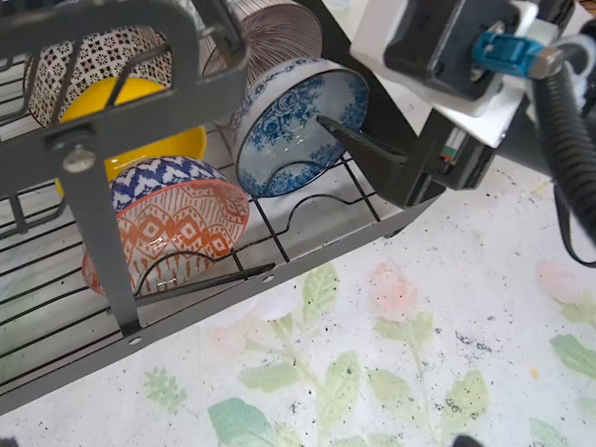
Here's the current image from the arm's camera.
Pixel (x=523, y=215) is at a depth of 447 millimeters.
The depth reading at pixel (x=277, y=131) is 337 millimeters.
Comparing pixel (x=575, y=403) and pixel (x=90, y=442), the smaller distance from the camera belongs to pixel (x=90, y=442).
